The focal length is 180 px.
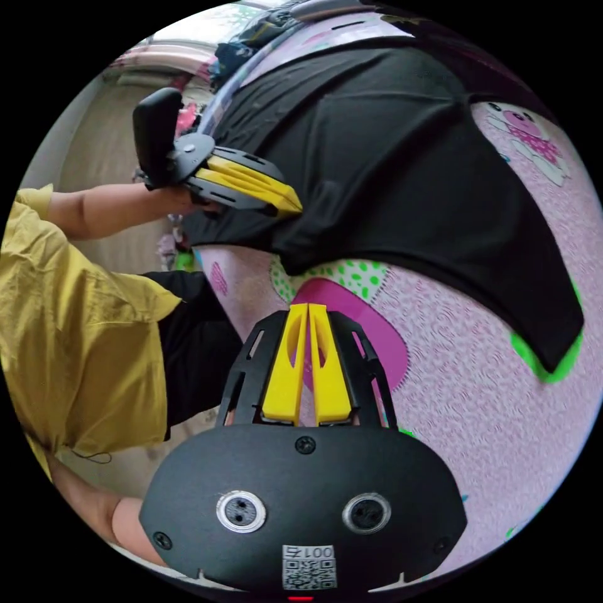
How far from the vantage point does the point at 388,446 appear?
0.136 feet

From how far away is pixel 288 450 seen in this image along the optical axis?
0.042m

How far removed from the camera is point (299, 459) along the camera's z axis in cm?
4.0

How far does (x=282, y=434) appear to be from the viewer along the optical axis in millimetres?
46

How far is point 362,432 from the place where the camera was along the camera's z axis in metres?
0.046

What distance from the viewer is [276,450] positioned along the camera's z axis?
0.139ft

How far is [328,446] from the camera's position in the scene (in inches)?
1.70
